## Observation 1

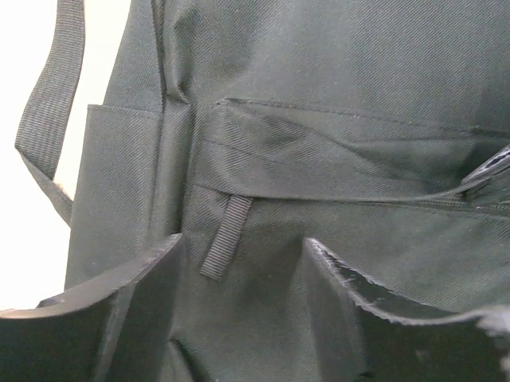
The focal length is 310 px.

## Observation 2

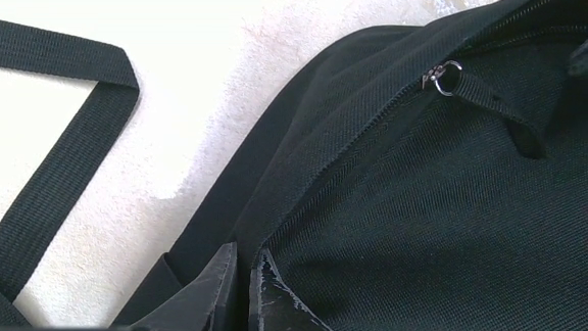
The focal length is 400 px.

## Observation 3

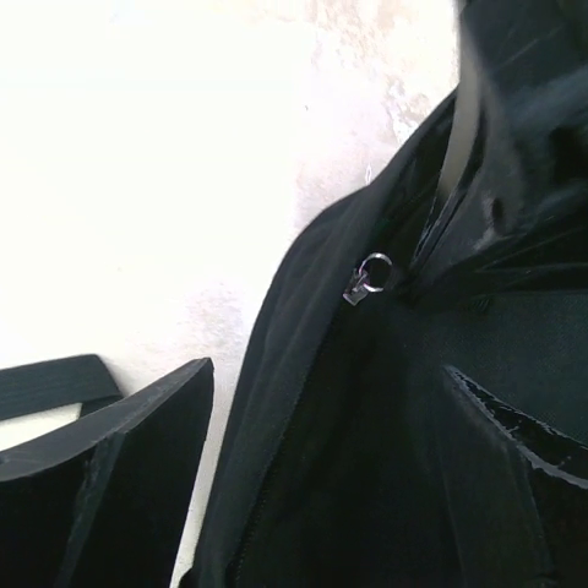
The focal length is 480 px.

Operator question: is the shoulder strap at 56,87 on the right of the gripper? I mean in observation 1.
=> No.
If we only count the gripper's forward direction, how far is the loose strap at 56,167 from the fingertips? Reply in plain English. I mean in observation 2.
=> About 68 mm, forward only.
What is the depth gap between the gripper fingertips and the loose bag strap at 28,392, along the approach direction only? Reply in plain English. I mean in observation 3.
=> Approx. 39 mm.
